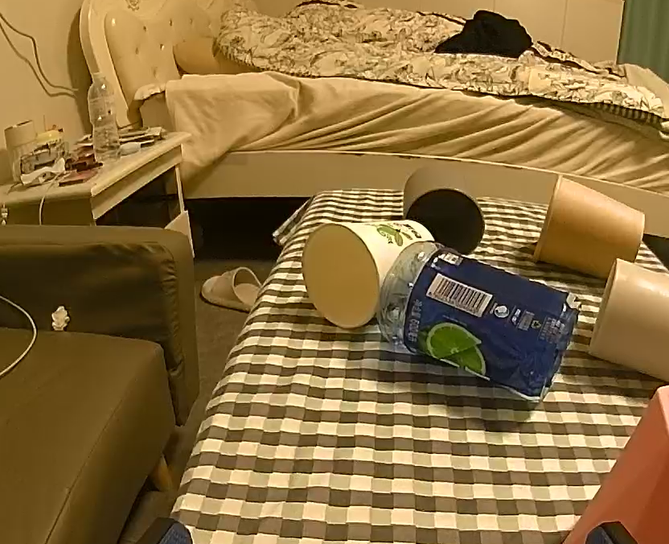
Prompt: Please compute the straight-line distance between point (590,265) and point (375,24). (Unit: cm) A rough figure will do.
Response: 168 cm.

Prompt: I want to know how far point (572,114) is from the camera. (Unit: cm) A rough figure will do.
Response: 121 cm.

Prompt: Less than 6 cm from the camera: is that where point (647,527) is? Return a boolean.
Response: False

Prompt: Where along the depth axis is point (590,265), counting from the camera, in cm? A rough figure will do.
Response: 40 cm.

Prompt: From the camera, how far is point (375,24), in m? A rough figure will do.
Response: 1.77 m.

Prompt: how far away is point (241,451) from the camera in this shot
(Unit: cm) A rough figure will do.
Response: 24 cm.

